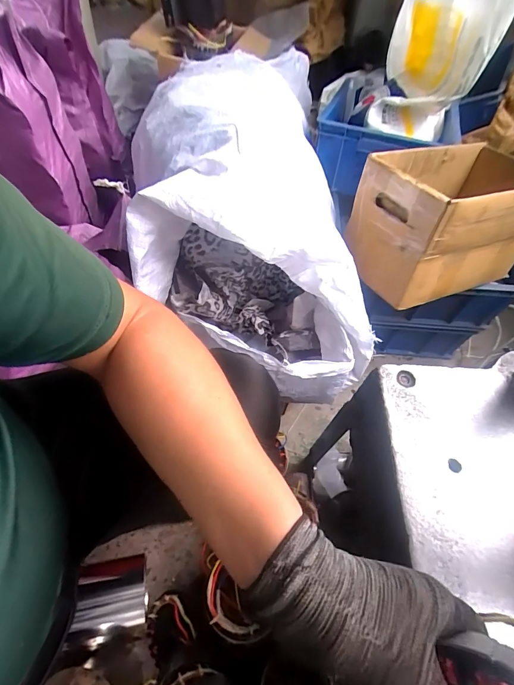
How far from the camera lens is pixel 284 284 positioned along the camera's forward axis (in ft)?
2.188

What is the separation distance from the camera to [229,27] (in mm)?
1020

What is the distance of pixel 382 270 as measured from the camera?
25.34 inches

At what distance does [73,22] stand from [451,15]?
2.604ft

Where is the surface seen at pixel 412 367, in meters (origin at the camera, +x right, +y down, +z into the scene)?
(0.185, 0.030, 0.420)

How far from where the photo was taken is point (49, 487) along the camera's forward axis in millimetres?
334

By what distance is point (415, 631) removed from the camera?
0.192 metres

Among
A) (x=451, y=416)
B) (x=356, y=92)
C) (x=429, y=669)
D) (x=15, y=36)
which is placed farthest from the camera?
(x=356, y=92)

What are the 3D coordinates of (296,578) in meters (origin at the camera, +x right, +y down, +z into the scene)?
(0.022, 0.134, 0.200)

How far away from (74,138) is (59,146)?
3.39 inches

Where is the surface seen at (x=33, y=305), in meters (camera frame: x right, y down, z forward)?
(-0.143, -0.024, 0.227)

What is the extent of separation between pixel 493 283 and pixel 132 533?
34.66 inches

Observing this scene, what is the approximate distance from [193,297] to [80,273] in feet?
1.022

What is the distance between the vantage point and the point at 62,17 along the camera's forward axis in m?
0.782

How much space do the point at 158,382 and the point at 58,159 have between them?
65.0 centimetres

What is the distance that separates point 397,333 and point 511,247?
0.941 feet

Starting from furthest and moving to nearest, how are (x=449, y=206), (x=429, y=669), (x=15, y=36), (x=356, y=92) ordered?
(x=356, y=92) > (x=15, y=36) > (x=449, y=206) > (x=429, y=669)

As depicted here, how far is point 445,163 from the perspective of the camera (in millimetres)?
676

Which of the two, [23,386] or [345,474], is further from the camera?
[345,474]

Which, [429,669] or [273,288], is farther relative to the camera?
[273,288]

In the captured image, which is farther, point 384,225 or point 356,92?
point 356,92

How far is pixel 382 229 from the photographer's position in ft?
1.964

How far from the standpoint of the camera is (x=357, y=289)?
570 millimetres
